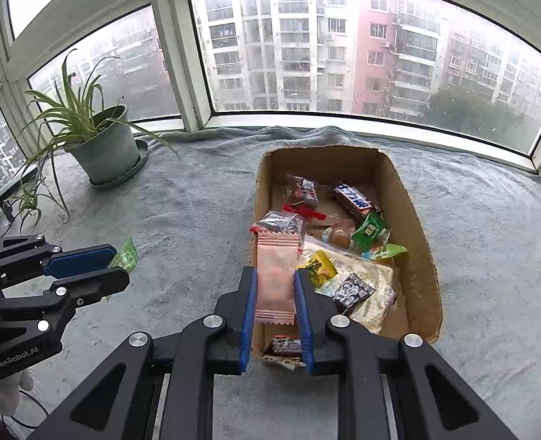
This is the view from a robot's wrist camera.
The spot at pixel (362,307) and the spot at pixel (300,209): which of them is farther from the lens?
the spot at pixel (300,209)

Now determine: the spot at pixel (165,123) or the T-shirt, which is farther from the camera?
not found

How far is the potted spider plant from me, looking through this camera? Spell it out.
thirty-three centimetres

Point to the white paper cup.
no white paper cup in view

